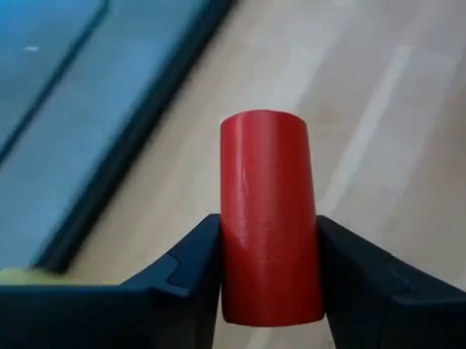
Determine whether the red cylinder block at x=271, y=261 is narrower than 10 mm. nope
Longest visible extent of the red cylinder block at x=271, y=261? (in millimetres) approximately 59 mm
